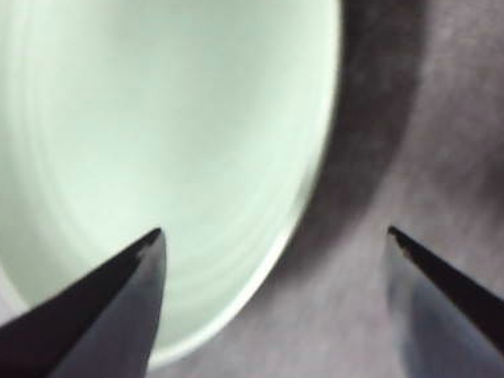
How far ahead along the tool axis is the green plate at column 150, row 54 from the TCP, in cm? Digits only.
10.2
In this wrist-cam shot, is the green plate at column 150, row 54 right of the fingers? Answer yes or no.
no
